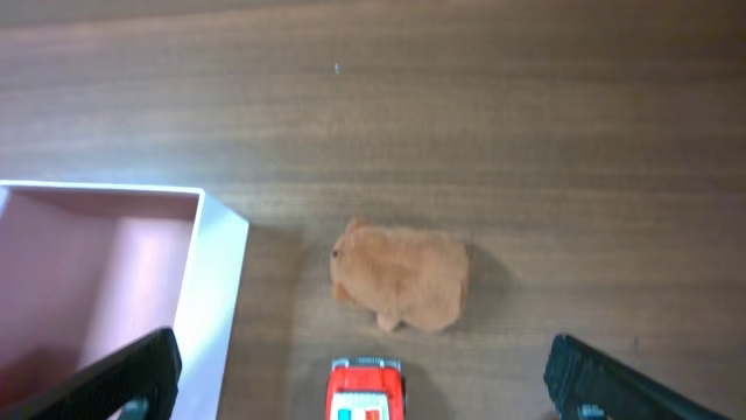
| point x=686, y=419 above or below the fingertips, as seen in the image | below |
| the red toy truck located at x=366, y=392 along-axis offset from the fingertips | 115 millimeters |
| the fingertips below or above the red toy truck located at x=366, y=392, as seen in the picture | above |
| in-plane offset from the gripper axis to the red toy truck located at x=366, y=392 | left: 3 millimeters, down: 155 millimeters |
